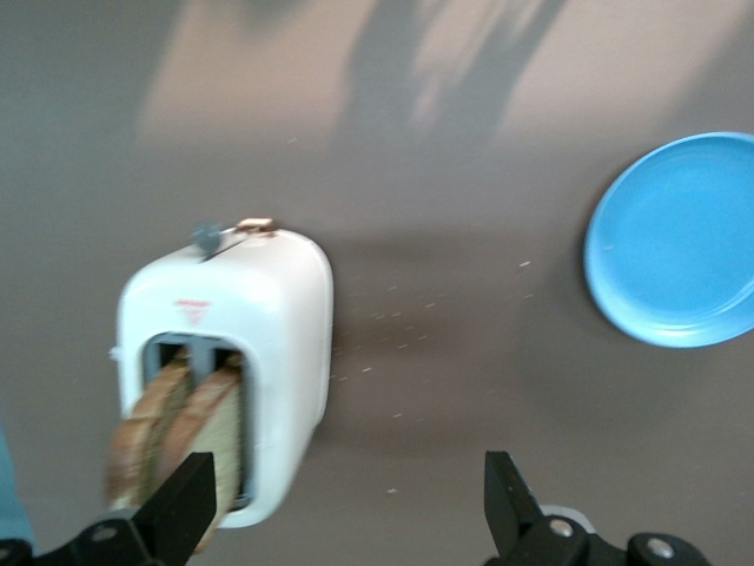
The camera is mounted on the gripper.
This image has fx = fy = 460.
After a quarter turn to the left, which edge would the toaster be closer to, the top or bottom?
Answer: bottom
Which way should I slide the crop box to centre the blue plate at x=668, y=254, right or left?
Answer: right
For a grab at the centre of this view, which way should the robot correct to get the toaster, right or left?
Answer: left
